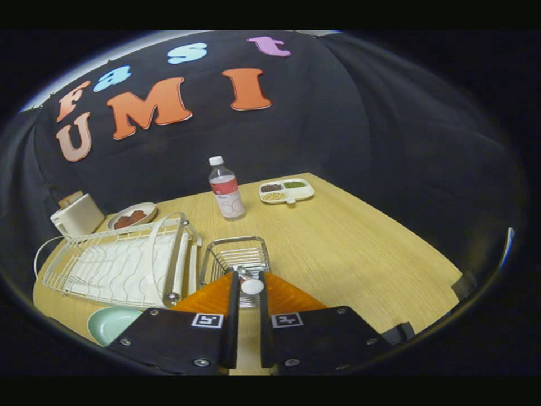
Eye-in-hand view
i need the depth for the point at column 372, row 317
Somewhere near 17.8 centimetres.
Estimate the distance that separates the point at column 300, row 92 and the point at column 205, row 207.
Roughly 65.9 centimetres.
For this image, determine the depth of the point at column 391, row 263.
25.7 centimetres from the camera.
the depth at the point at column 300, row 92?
About 64.5 centimetres from the camera.
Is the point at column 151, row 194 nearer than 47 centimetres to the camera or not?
nope
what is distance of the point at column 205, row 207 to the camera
52.2 centimetres or so.
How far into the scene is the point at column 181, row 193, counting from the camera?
The depth is 70.3 centimetres.
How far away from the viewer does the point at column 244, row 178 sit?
74.1 centimetres or so.
